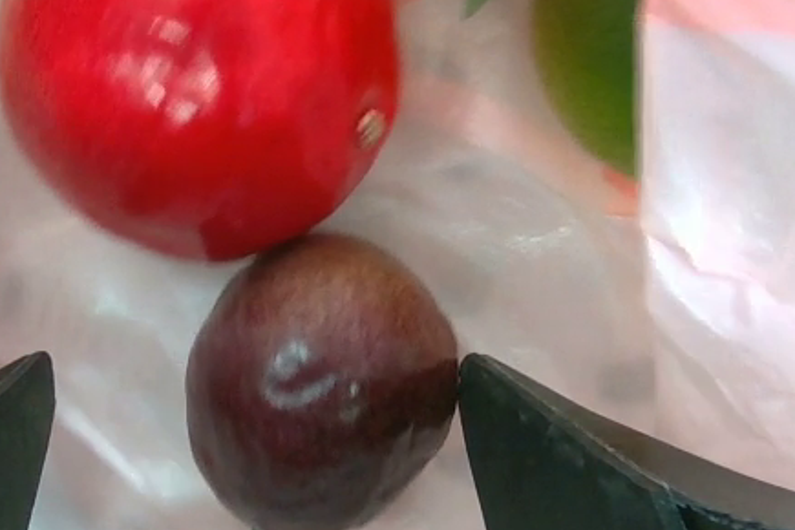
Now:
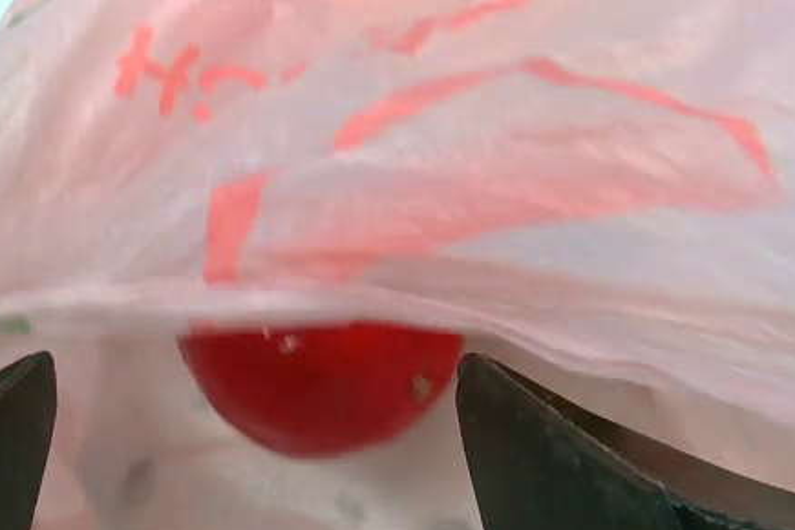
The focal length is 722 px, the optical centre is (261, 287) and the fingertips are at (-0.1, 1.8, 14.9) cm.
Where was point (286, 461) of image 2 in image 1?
[190, 270]
